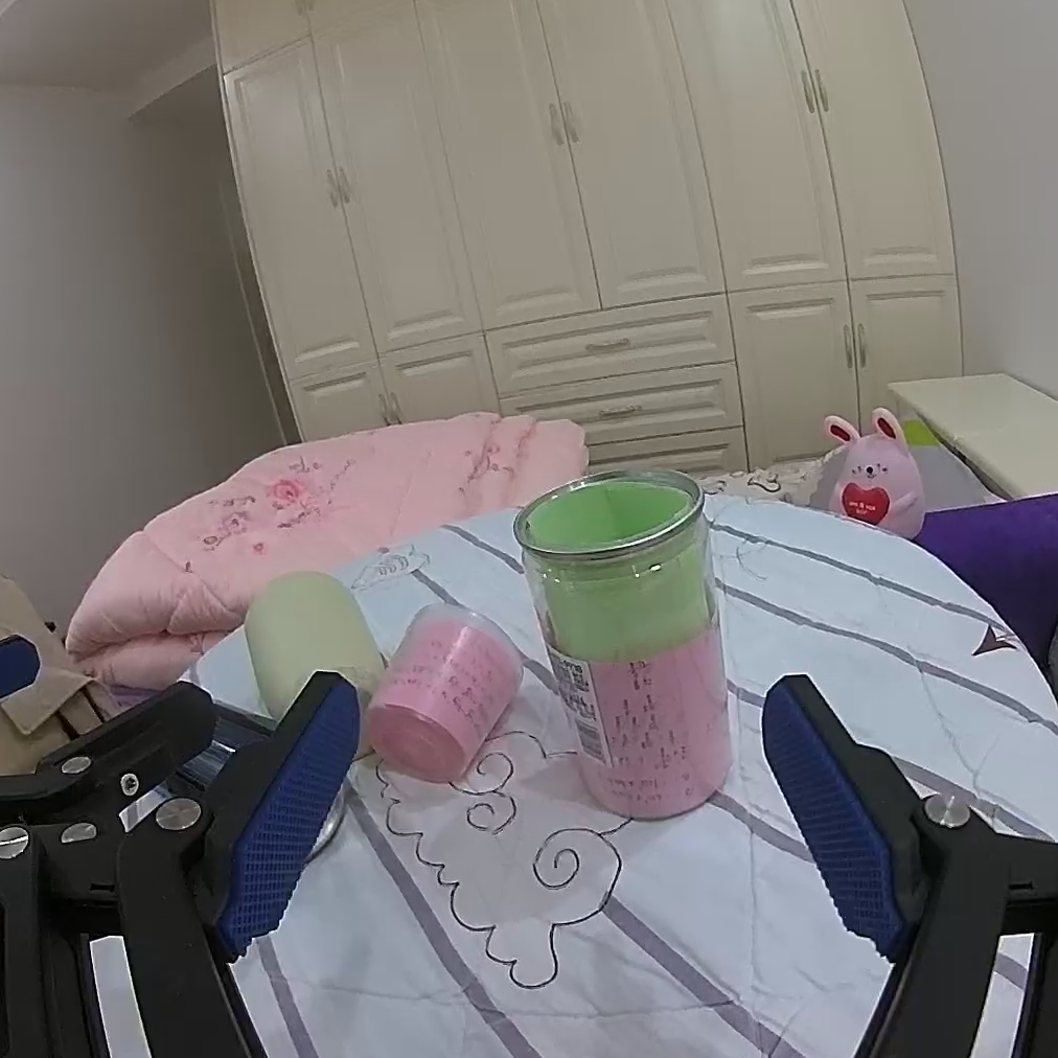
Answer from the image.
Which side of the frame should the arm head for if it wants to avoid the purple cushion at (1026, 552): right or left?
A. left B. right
A
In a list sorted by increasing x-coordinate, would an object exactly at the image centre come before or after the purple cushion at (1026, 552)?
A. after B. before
B
